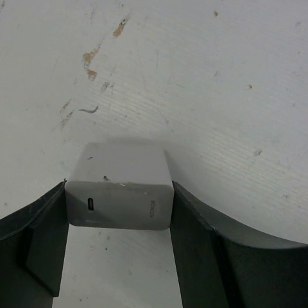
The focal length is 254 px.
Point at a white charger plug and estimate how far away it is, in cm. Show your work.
Location: (120, 186)
Edge pixels: (65, 183), (173, 189)
Size in pixels = sqrt((173 - 65)^2 + (189 - 183)^2) = 108 px
Actual size: about 5.3 cm
Distance from the camera = focal length * actual size / size in pixels = 254 * 5.3 / 108 = 12.5 cm
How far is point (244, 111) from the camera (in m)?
0.173
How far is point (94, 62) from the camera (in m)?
0.195
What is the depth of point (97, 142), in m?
0.197
